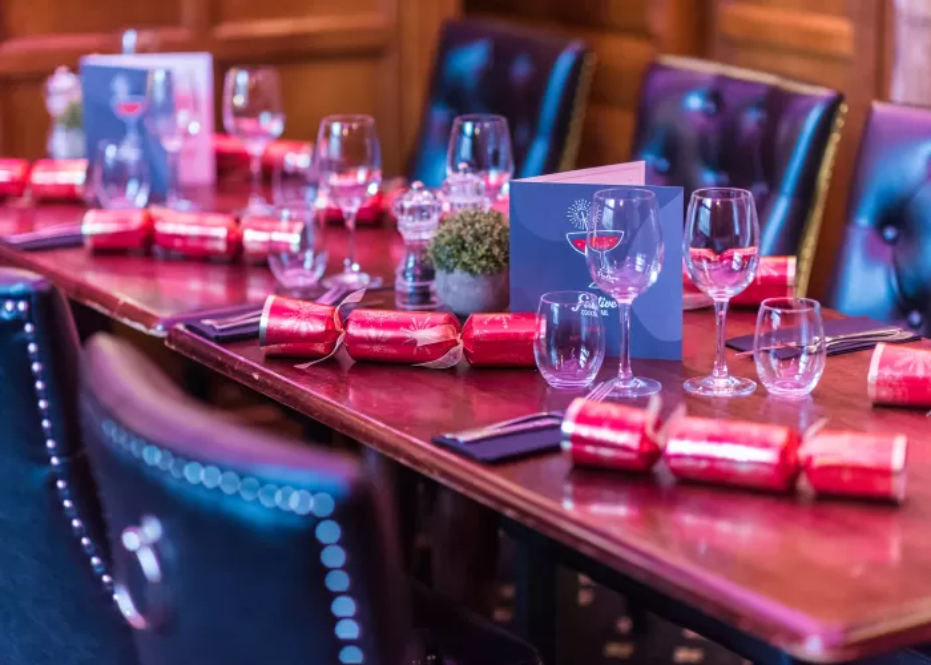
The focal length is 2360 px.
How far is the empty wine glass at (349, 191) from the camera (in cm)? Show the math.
Edge pixels: (349, 114), (348, 286)
True size ≈ 20.1 cm
Size in the image = √((349 − 348)² + (286 − 114)²) = 172 px
Depth = focal length × true size ÷ size in the image = 2360 × 20.1 ÷ 172 = 275.8 cm
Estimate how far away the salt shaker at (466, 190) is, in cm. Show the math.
Edge pixels: (465, 161), (465, 208)
True size ≈ 5.4 cm
Size in the image = 208 − 161 = 47 px
Depth = focal length × true size ÷ size in the image = 2360 × 5.4 ÷ 47 = 271.1 cm
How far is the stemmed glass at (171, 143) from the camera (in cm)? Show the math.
Edge pixels: (170, 70), (170, 208)
True size ≈ 18.5 cm
Size in the image = 208 − 70 = 138 px
Depth = focal length × true size ÷ size in the image = 2360 × 18.5 ÷ 138 = 316.4 cm
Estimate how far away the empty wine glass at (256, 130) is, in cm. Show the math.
Edge pixels: (253, 67), (253, 214)
True size ≈ 20.1 cm
Size in the image = 214 − 67 = 147 px
Depth = focal length × true size ÷ size in the image = 2360 × 20.1 ÷ 147 = 322.7 cm
